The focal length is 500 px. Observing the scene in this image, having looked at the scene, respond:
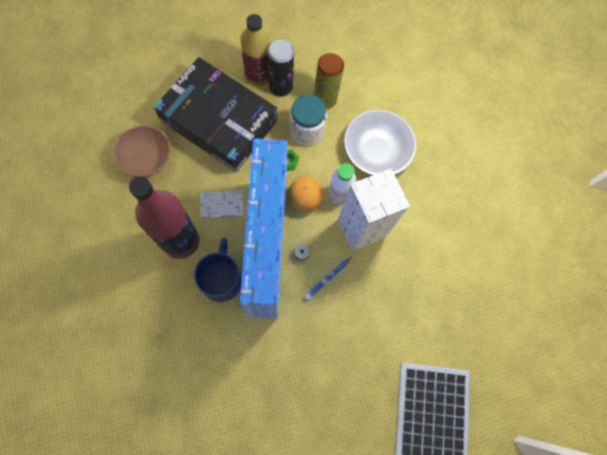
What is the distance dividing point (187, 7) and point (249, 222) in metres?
0.64

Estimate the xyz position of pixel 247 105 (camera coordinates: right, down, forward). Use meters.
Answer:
(-0.115, -0.249, 1.018)

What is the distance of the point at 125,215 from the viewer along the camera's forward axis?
100.5 cm

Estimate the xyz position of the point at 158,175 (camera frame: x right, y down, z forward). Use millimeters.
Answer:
(-298, -107, 1032)

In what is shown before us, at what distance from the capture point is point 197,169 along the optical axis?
3.412 feet

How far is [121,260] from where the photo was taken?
98.0 centimetres

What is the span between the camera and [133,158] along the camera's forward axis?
1.04 meters

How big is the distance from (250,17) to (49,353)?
73.0cm

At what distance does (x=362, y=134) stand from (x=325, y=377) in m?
0.51

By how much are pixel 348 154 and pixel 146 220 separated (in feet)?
1.43

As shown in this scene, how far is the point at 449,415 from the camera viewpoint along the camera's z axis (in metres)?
0.91

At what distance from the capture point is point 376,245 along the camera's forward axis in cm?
101.1

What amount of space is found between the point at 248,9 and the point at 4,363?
89.8 cm

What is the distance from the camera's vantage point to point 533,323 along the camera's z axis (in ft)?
3.22

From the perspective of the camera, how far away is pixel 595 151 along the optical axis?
1.09 meters

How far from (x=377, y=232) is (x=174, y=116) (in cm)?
46.7

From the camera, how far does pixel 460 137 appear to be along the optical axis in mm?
1088

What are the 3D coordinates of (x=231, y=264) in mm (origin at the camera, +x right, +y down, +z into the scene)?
(-140, 74, 980)
